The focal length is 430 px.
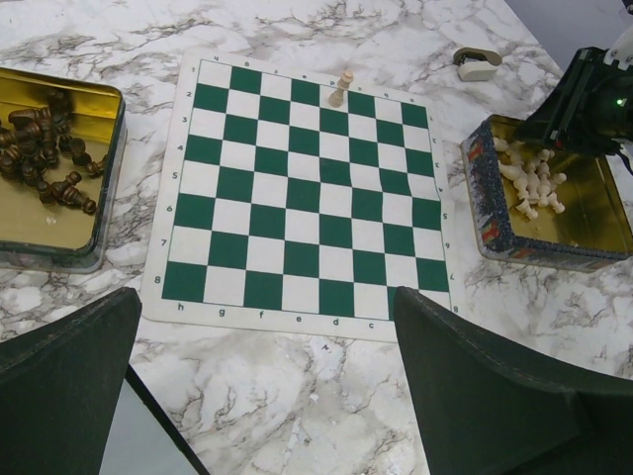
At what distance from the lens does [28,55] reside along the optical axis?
1.430 ft

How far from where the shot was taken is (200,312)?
38.2 cm

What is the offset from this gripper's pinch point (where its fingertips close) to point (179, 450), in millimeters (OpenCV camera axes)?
(-67, 112, 110)

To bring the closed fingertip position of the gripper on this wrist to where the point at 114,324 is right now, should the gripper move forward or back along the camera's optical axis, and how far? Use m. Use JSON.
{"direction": "back", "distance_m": 0.026}

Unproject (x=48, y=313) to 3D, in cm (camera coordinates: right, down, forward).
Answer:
(-22.5, 6.4, 34.3)

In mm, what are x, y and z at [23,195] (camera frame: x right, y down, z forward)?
(-268, -39, 371)

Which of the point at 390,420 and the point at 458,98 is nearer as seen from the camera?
the point at 390,420

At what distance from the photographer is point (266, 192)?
45.4 centimetres

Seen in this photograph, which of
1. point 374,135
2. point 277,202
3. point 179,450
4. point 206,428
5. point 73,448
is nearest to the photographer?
point 73,448

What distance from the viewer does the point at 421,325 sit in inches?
4.80

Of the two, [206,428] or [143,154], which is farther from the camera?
[143,154]

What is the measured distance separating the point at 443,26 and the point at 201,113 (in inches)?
16.83

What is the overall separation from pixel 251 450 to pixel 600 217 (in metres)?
0.492

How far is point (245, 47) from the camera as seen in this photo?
53.3cm

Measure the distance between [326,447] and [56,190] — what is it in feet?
1.080

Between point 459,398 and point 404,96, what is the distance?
54.0cm

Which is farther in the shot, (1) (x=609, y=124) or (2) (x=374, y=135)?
(2) (x=374, y=135)

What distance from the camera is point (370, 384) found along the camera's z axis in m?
0.405

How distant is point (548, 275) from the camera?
0.530 meters

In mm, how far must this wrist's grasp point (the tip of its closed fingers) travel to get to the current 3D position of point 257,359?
253

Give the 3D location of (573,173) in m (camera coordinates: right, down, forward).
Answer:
(0.343, -0.085, 0.596)

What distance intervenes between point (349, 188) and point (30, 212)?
321 millimetres

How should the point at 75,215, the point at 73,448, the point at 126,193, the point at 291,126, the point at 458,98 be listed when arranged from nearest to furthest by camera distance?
the point at 73,448, the point at 75,215, the point at 126,193, the point at 291,126, the point at 458,98

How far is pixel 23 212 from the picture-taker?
1.197ft

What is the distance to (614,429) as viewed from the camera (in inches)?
2.12

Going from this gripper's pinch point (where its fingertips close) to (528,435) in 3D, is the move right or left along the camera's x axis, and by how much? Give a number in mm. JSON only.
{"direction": "right", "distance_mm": 52}
